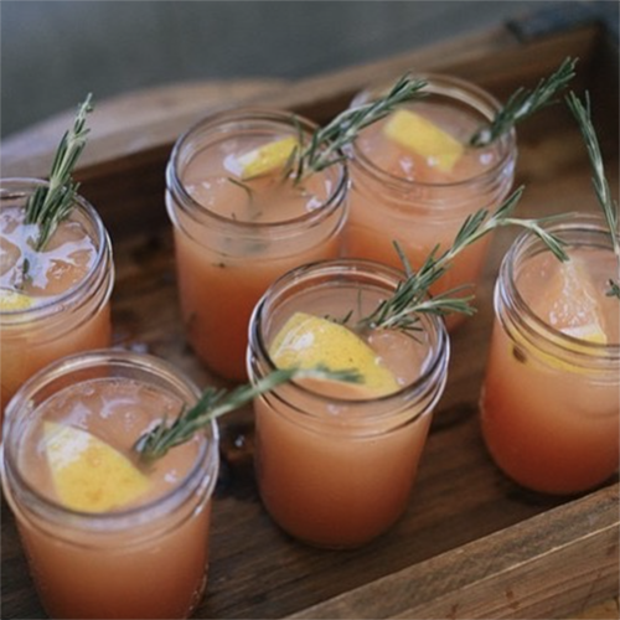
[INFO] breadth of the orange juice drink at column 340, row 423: 69 millimeters.
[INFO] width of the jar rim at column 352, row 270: 78 millimeters.
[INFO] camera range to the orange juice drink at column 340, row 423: 726 millimeters.
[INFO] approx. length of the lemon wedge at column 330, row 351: 49 millimeters.
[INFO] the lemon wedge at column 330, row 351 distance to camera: 734 millimeters.
